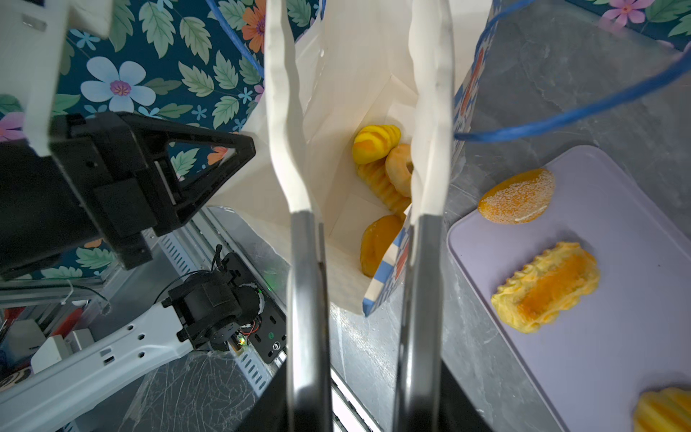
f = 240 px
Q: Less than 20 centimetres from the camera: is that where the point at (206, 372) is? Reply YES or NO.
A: NO.
